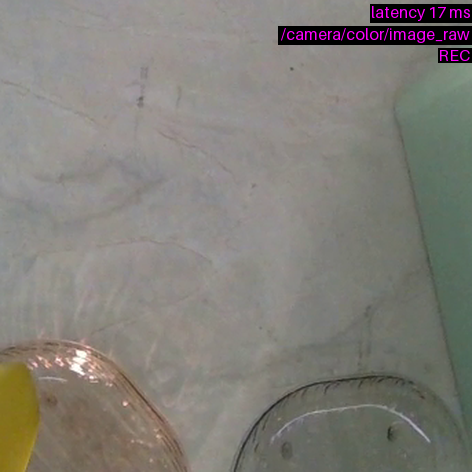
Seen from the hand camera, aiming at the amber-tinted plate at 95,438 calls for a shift down.
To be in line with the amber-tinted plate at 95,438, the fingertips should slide 0.09 m to the left.
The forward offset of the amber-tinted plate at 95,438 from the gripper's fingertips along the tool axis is 0.13 m.
